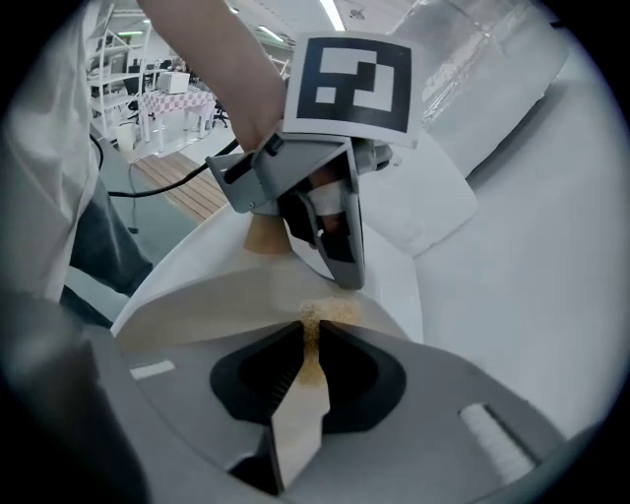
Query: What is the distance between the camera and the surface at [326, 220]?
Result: about 11.5 cm
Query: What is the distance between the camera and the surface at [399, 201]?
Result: about 30.3 cm
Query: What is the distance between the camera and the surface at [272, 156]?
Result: about 8.6 cm
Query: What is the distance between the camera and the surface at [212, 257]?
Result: about 13.8 cm
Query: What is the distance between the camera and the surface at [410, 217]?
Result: about 31.4 cm
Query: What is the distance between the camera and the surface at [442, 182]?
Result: about 24.2 cm
